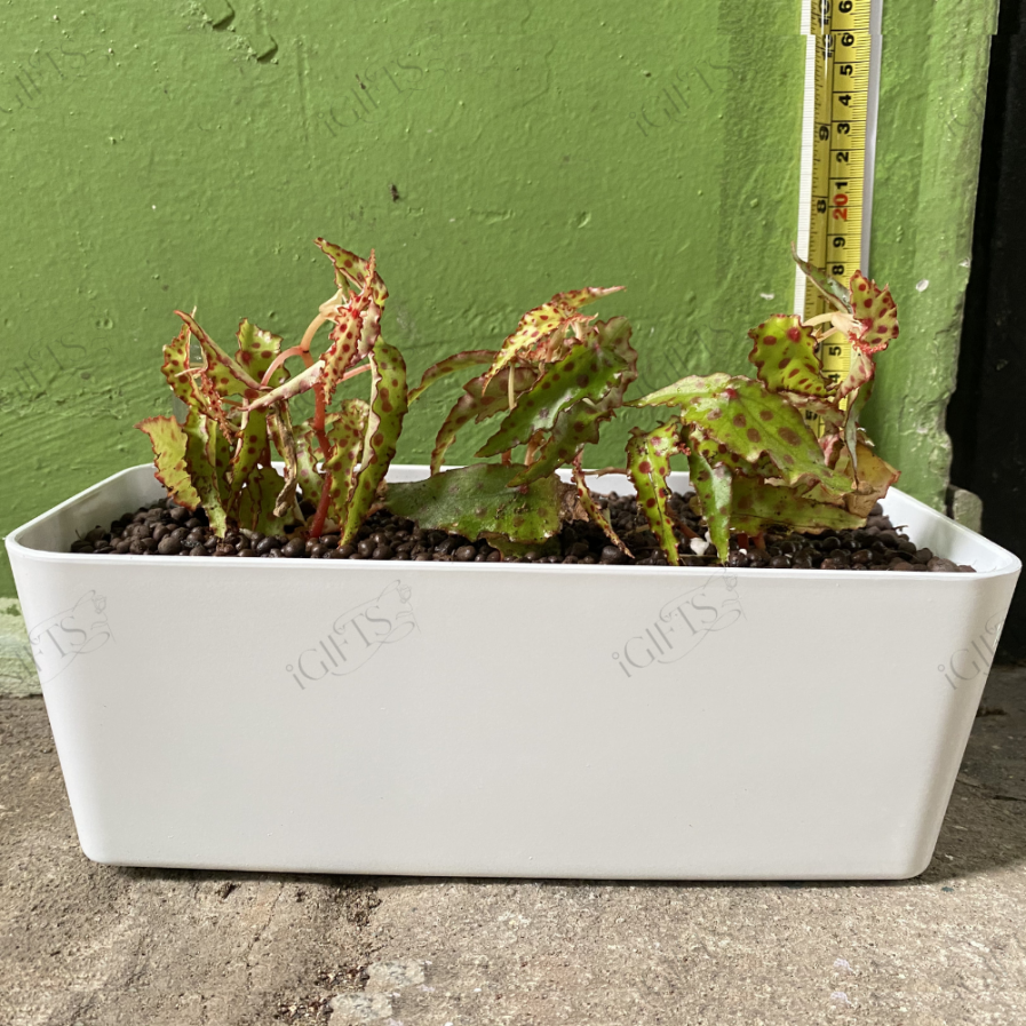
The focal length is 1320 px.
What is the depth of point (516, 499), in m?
0.400
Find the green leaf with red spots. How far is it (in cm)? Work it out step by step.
Location: (753, 427)
Edges: (673, 386), (849, 482)
Apparent span = √((849 − 673)² + (482 − 386)²) = 200 px
Physical span ≈ 5.8 cm
Depth = focal length × physical span / apparent span = 1320 × 5.8 / 200 = 38.3 cm
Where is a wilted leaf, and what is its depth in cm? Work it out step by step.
Location: (379, 432)
Edges: (351, 540), (395, 348)
Apparent span = √((395 − 351)² + (540 − 348)²) = 197 px
Physical span ≈ 5.8 cm
Depth = focal length × physical span / apparent span = 1320 × 5.8 / 197 = 38.9 cm
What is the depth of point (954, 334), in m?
0.512
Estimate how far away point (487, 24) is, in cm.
48.7
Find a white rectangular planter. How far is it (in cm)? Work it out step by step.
Location: (508, 707)
Edges: (48, 693), (968, 721)
Apparent span = √((968 − 48)² + (721 − 693)²) = 920 px
Physical span ≈ 26.4 cm
Depth = focal length × physical span / apparent span = 1320 × 26.4 / 920 = 37.9 cm
